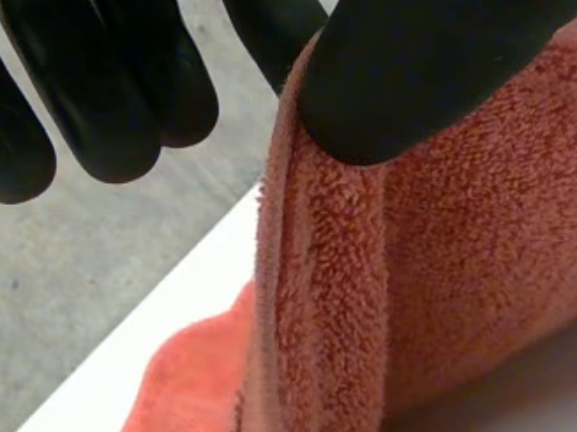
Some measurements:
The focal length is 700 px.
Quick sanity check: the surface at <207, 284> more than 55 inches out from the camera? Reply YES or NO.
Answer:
NO
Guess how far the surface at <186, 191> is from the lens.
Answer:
27.4 inches
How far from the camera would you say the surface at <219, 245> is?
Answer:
25.2 inches
